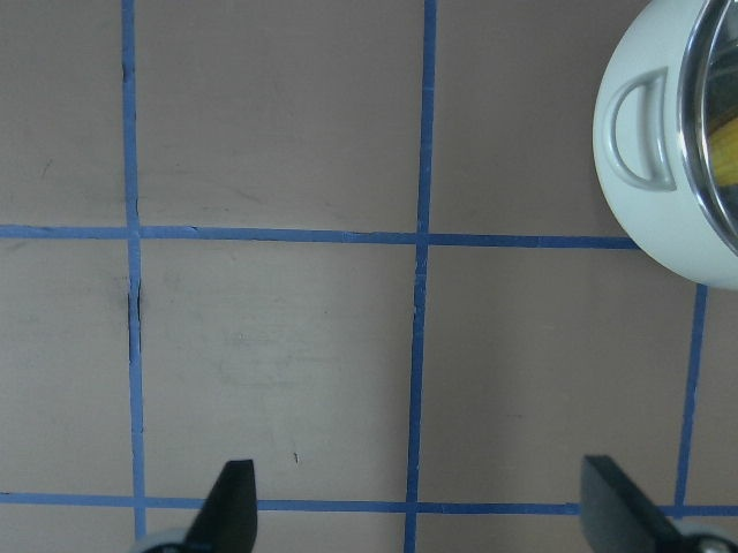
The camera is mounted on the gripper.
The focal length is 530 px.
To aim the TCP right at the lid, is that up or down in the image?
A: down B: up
B: up

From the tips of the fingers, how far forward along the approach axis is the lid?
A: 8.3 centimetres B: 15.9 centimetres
B: 15.9 centimetres

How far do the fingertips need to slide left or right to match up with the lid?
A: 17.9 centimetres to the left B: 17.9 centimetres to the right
B: 17.9 centimetres to the right

